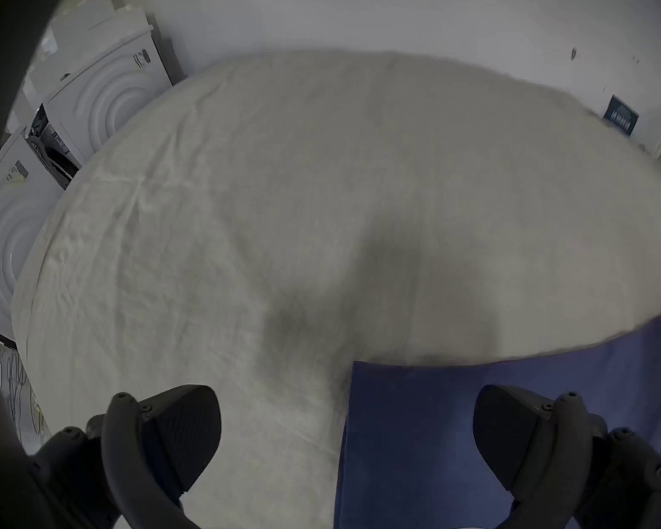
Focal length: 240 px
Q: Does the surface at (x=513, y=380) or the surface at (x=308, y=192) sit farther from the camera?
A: surface at (x=308, y=192)
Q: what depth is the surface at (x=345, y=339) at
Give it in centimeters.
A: 14.3
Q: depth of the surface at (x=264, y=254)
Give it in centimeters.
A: 18.1
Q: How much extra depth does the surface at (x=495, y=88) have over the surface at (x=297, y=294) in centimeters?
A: 14.4
